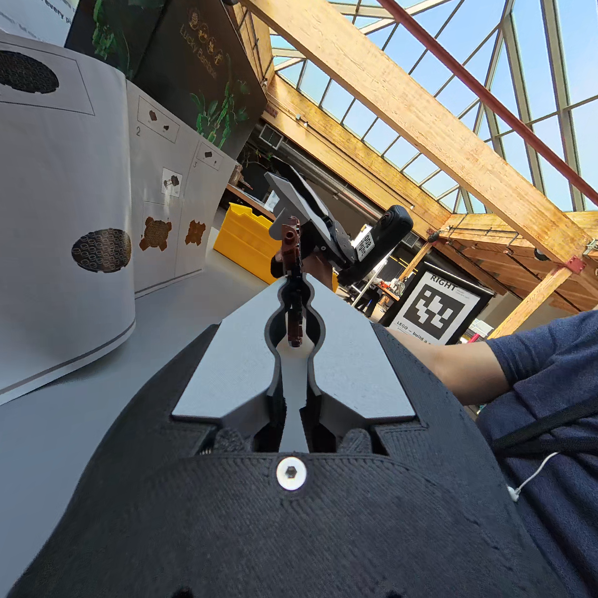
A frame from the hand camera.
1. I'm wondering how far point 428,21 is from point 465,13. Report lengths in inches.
22.0
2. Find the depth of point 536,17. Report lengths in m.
3.701
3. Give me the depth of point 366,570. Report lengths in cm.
3.9
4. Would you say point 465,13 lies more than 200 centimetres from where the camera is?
Yep.
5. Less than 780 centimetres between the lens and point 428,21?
Yep.
